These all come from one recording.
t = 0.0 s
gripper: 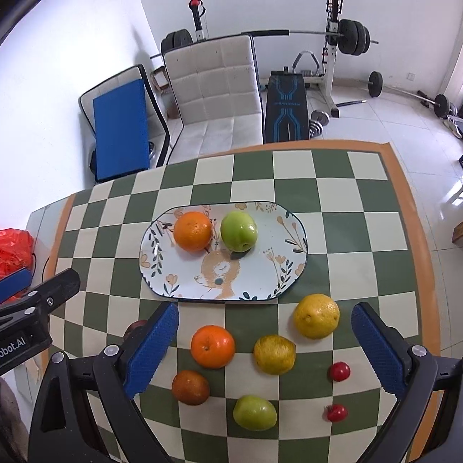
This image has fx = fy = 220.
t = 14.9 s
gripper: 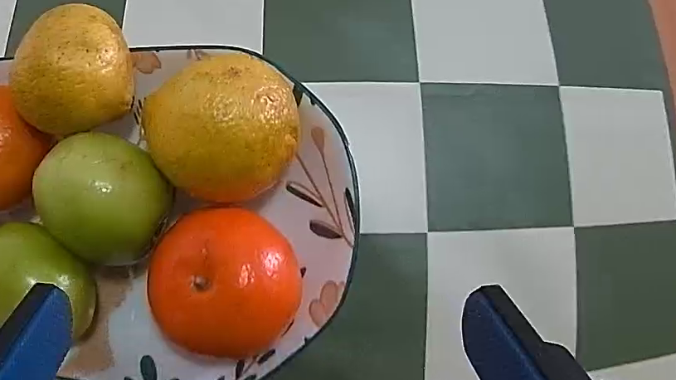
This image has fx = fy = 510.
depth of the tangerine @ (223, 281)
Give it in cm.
18.0 cm
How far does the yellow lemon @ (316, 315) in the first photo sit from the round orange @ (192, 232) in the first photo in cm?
20.7 cm
